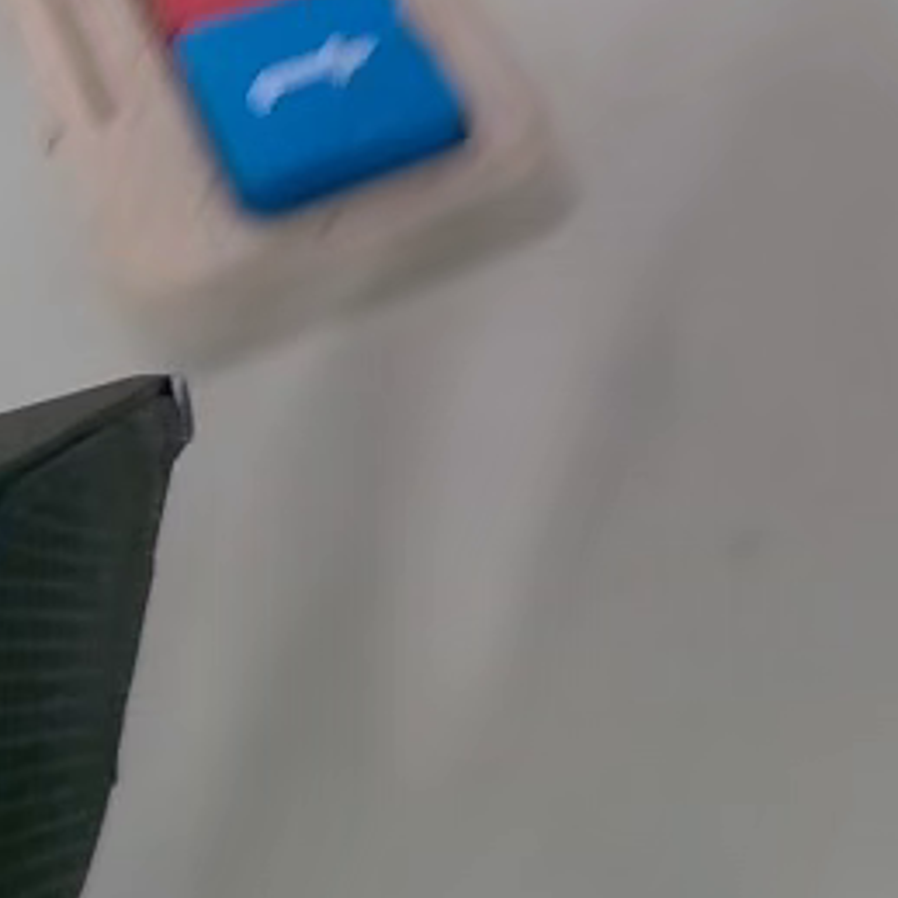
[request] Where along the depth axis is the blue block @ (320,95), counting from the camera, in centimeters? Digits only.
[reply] 19
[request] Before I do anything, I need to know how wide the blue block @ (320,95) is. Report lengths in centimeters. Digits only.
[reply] 3
